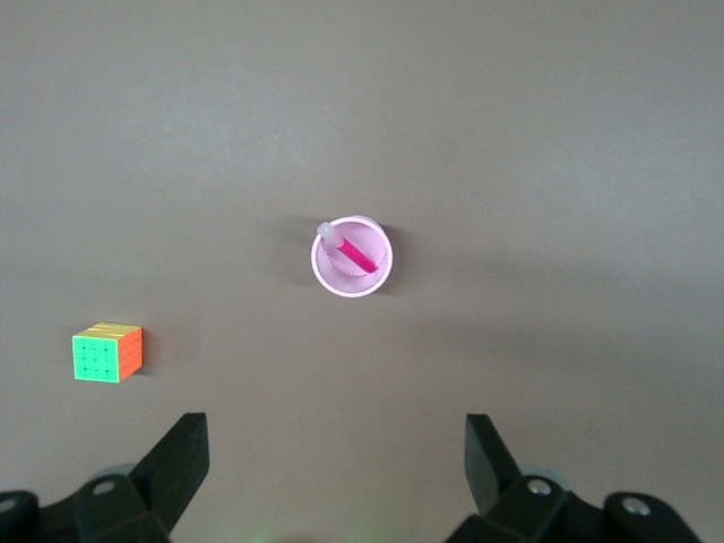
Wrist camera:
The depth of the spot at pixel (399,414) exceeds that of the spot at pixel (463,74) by 86 mm.
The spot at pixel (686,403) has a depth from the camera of 605 mm.
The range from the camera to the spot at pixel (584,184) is 557 mm.
